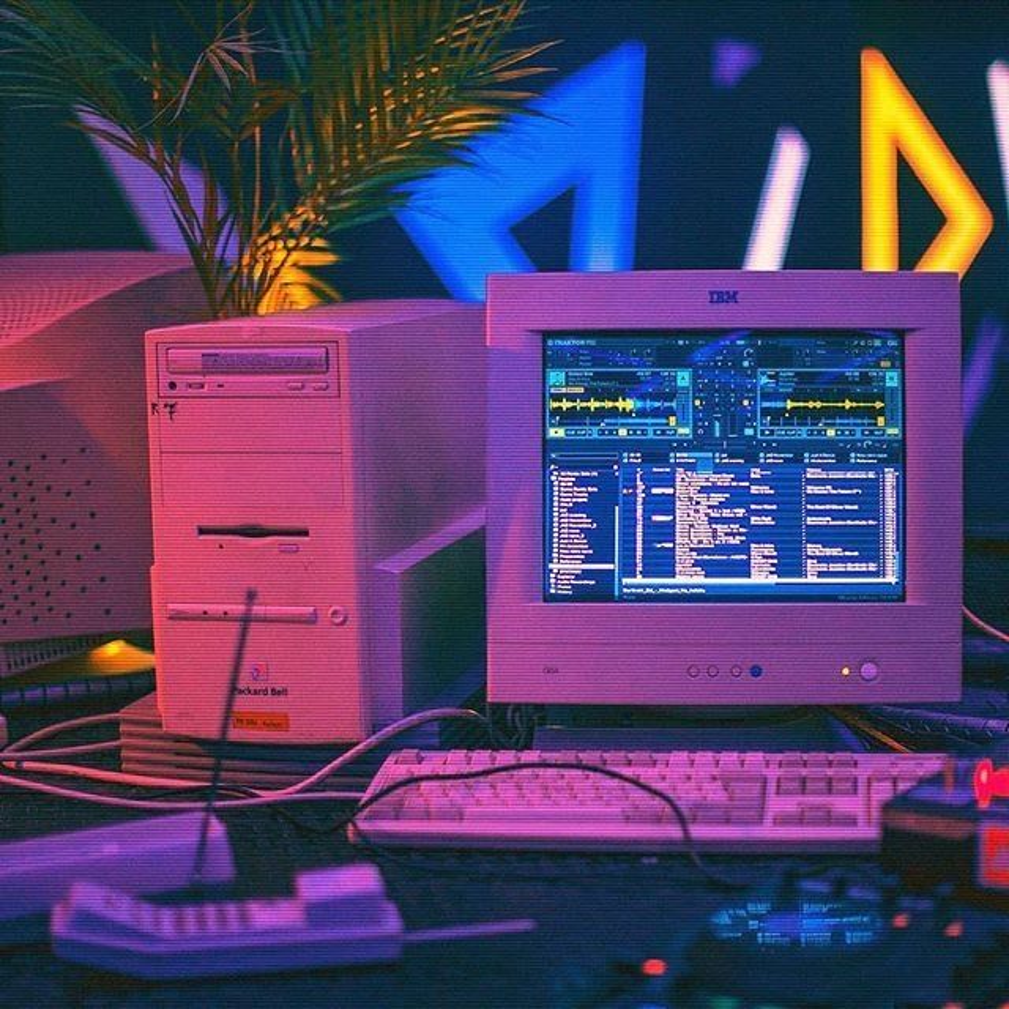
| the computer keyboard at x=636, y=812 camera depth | 1.820 metres |
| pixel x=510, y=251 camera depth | 2.619 metres |
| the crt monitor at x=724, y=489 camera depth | 1.977 metres |
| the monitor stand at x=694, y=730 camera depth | 2.022 metres |
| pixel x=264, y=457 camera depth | 1.942 metres |
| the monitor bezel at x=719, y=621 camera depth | 1.976 metres |
